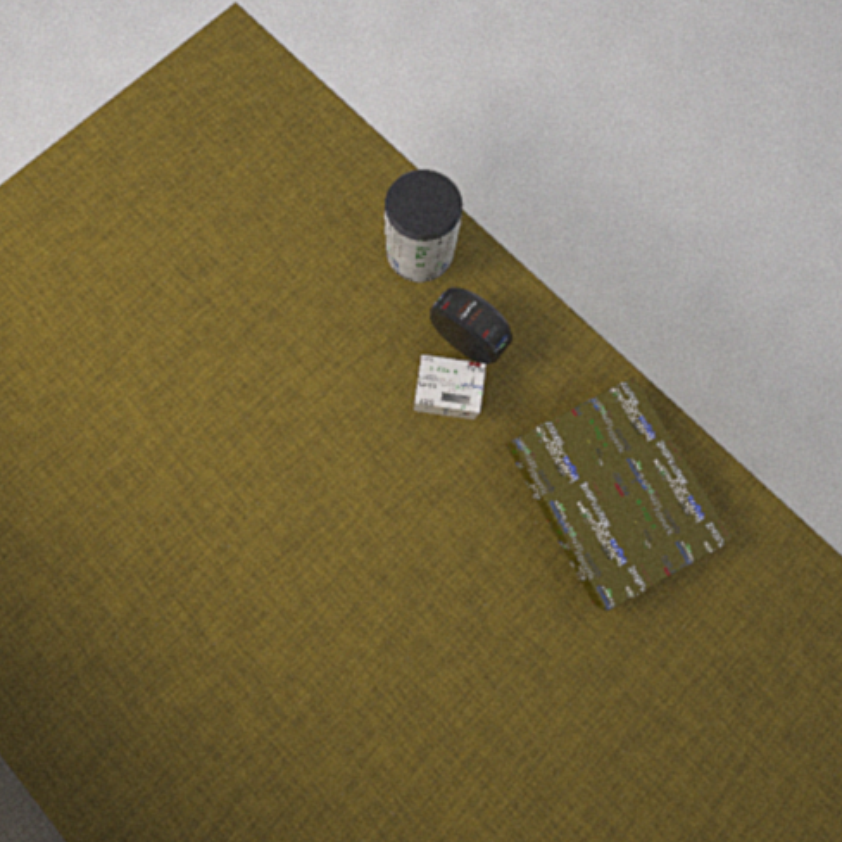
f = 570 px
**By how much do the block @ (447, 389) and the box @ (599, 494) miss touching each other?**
0.042 m

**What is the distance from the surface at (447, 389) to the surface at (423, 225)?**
0.158 m

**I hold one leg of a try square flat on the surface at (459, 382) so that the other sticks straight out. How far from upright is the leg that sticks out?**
0 degrees

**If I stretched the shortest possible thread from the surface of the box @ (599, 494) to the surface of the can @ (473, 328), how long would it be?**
0.076 m

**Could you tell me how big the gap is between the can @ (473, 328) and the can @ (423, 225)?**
0.030 m

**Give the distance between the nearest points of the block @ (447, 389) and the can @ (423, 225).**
0.094 m

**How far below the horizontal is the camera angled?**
82 degrees

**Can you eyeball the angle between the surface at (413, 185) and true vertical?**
90 degrees

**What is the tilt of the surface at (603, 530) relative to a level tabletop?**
0 degrees

